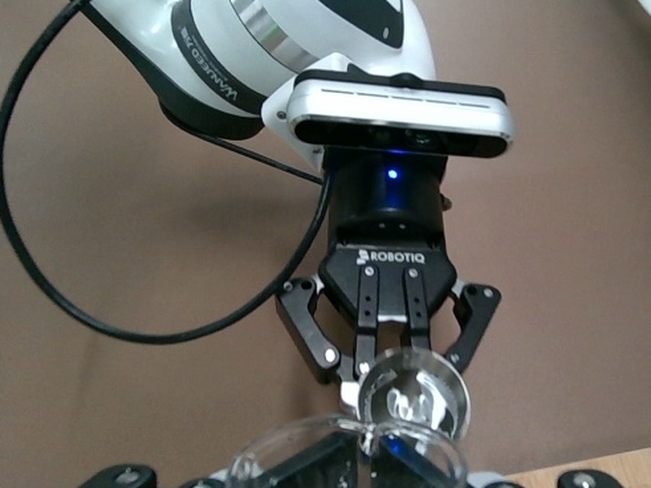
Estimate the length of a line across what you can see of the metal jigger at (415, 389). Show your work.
Real size ~ 4.5 cm
Edge pixels: (364, 379), (468, 400)
Apparent size = sqrt((468 - 364)**2 + (400 - 379)**2) = 106 px
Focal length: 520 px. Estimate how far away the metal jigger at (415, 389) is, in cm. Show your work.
Depth = focal length * real size / apparent size = 520 * 4.5 / 106 = 22.1 cm
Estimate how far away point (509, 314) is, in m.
0.427
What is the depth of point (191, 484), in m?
0.108
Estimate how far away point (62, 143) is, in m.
0.571
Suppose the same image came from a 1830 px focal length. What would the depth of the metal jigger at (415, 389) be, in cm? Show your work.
Depth = focal length * real size / apparent size = 1830 * 4.5 / 106 = 77.7 cm
